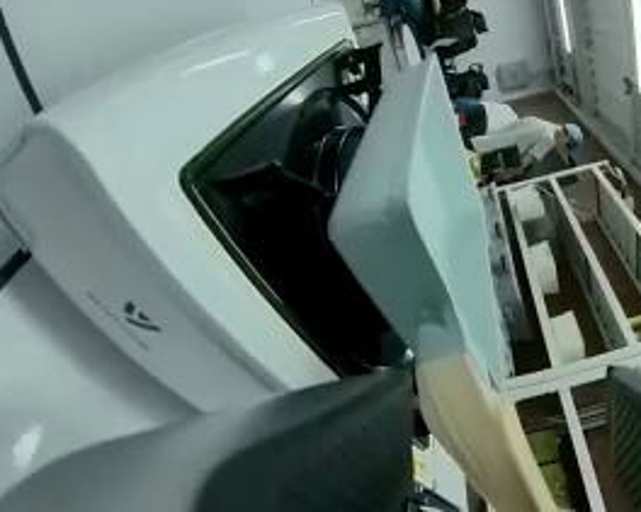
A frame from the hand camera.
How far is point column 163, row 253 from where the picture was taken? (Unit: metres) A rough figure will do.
0.11

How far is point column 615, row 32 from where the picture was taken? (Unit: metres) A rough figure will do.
2.81

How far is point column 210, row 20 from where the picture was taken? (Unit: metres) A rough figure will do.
0.26

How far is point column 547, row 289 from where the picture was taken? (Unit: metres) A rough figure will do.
2.19

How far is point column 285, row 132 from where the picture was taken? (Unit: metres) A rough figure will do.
0.18

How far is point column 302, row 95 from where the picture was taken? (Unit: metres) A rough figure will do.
0.20

